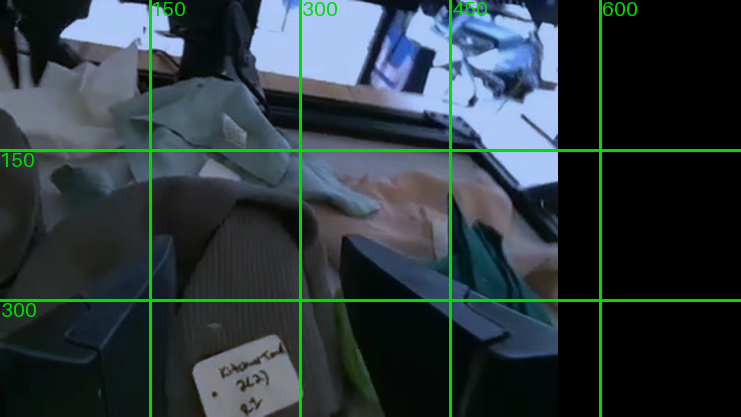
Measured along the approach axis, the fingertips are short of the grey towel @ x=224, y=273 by 0.124 meters.
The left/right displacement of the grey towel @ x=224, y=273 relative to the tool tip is 0.007 meters to the left.
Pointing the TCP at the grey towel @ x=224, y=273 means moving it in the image down.
